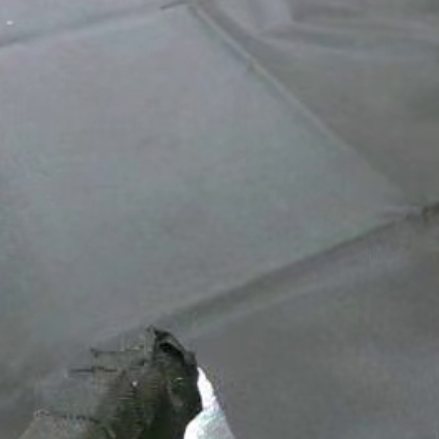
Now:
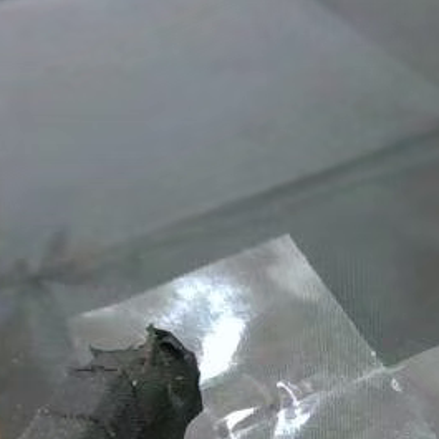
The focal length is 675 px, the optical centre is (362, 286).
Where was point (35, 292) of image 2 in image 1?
out of view
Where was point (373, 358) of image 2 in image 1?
out of view
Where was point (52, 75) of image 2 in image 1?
out of view
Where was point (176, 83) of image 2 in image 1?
[102, 168]
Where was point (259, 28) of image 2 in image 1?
[198, 98]
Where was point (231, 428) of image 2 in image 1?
out of view
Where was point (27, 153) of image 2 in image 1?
out of view
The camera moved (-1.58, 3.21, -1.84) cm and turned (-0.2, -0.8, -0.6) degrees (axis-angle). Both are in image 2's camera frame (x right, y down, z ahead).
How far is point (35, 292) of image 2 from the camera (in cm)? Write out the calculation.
Match in image 1: out of view, so can't triangulate
Depth by eye ≈ 16.8 cm
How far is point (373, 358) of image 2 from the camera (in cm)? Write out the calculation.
Match in image 1: out of view, so can't triangulate
Depth by eye ≈ 14.6 cm
